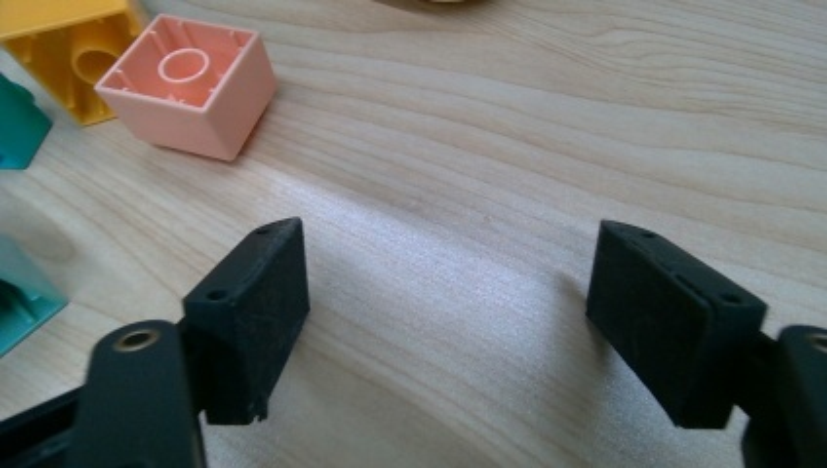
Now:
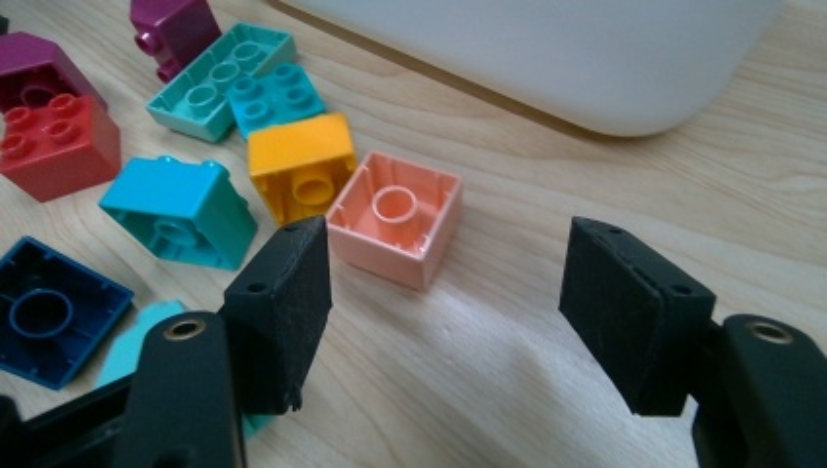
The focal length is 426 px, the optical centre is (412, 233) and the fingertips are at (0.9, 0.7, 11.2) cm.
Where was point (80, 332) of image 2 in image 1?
out of view
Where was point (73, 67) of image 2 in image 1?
out of view
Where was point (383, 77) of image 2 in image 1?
out of view
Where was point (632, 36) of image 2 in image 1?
out of view
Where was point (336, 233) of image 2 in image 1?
[115, 97]
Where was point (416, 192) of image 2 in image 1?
[210, 52]
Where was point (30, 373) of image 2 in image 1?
out of view
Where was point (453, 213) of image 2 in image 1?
[249, 68]
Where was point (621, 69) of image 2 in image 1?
out of view
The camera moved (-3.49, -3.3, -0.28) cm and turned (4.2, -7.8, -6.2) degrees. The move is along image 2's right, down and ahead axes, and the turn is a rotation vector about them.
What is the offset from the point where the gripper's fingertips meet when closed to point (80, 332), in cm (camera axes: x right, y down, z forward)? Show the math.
Same point in image 1: out of view, so can't triangulate
Estimated depth ~ 12.5 cm
Right of the camera ~ -9.9 cm
Down from the camera ~ 2.9 cm
Offset = (right, down, depth) - fingertips = (-9.9, 2.9, 12.5) - (0.9, 0.7, 11.2) = (-10.8, 2.2, 1.3) cm
If I closed now, would that point be between the fingertips? no
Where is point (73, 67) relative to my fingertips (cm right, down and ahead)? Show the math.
Same point in image 1: out of view, so can't triangulate
Estimated depth ~ 17.5 cm
Right of the camera ~ -14.1 cm
Down from the camera ~ -6.9 cm
Offset = (right, down, depth) - fingertips = (-14.1, -6.9, 17.5) - (0.9, 0.7, 11.2) = (-15.0, -7.6, 6.3) cm
If I closed now, would that point be between the fingertips? no
